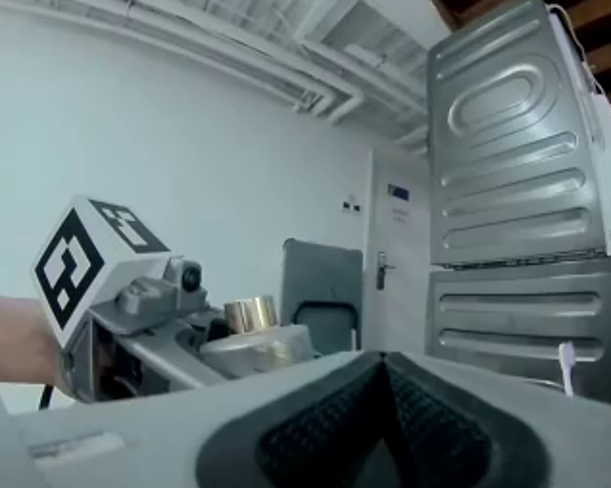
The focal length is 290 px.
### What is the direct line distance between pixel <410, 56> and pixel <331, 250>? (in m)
1.68

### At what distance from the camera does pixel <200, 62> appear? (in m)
1.93

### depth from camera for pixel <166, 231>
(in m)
1.84

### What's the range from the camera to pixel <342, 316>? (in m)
2.10

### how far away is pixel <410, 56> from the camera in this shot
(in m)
1.92

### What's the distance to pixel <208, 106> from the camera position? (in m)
2.03

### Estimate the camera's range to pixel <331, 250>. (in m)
2.15

